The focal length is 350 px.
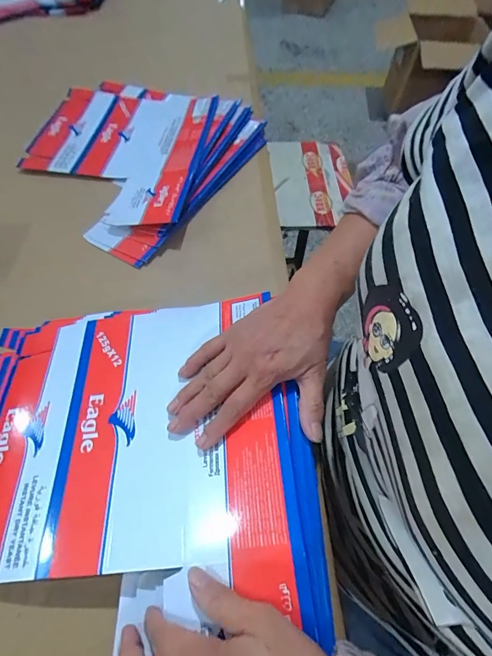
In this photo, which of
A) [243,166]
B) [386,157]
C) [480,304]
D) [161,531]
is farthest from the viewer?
[243,166]

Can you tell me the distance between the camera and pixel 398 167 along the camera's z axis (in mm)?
332

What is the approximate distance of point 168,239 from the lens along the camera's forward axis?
48.5cm

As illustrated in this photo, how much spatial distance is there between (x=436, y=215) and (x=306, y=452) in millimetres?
194

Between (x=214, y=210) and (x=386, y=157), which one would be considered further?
(x=214, y=210)

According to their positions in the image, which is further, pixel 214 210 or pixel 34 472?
pixel 214 210

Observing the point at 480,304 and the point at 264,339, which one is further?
the point at 264,339

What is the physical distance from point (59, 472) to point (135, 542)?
0.307ft

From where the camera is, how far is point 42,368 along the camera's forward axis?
1.226ft

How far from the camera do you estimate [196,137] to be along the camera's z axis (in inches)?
23.51

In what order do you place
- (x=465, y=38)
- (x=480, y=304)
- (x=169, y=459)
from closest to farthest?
1. (x=480, y=304)
2. (x=169, y=459)
3. (x=465, y=38)

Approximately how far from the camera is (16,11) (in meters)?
1.083

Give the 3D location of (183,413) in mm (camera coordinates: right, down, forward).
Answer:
(-54, 74, 308)

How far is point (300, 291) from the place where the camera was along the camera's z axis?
31.5 cm

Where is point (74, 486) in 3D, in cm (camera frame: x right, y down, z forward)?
(-14.5, 13.4, 29.9)

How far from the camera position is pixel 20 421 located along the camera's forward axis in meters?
0.344

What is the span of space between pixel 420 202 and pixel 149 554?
0.295 meters

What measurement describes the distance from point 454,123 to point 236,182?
41.4 cm

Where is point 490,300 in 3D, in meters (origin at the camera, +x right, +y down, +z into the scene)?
(0.102, -0.012, 0.148)

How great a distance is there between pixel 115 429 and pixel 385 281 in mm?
265

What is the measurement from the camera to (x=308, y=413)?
0.285 m

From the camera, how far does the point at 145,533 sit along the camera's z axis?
274 millimetres

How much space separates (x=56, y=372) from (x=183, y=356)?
0.441 ft
